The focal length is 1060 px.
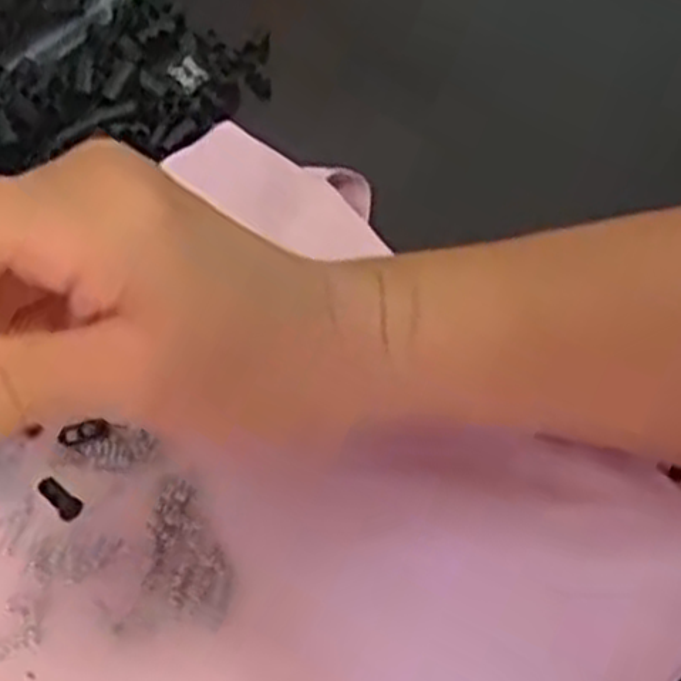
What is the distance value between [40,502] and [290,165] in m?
0.153

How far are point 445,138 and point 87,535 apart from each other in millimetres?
351

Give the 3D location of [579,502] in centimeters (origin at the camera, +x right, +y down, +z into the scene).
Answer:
(7.2, 4.9, 32.3)

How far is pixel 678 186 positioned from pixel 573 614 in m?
0.322

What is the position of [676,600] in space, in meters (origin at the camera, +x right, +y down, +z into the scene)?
(0.100, 0.078, 0.317)

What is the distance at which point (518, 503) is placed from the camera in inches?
12.61

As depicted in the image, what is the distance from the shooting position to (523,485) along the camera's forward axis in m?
0.322

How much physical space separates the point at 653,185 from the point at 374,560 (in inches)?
13.40

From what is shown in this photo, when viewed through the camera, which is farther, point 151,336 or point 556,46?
point 556,46

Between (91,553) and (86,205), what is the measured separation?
5.30 inches

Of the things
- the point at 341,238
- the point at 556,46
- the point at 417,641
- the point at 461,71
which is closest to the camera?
the point at 417,641

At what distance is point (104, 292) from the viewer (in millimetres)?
246

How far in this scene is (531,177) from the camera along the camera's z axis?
23.66 inches

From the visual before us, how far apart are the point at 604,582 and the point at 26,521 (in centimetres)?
18.3

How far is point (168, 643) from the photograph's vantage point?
0.310 meters

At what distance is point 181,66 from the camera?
46.1 centimetres

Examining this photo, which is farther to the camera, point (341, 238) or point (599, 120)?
point (599, 120)

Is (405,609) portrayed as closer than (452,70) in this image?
Yes

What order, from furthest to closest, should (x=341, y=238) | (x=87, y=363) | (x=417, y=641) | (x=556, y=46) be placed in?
(x=556, y=46), (x=341, y=238), (x=417, y=641), (x=87, y=363)

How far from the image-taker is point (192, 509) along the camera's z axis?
13.11 inches

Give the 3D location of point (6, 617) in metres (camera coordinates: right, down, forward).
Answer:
(-0.103, 0.086, 0.320)

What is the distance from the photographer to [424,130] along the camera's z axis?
60.6 cm

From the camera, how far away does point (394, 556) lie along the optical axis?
1.016 feet
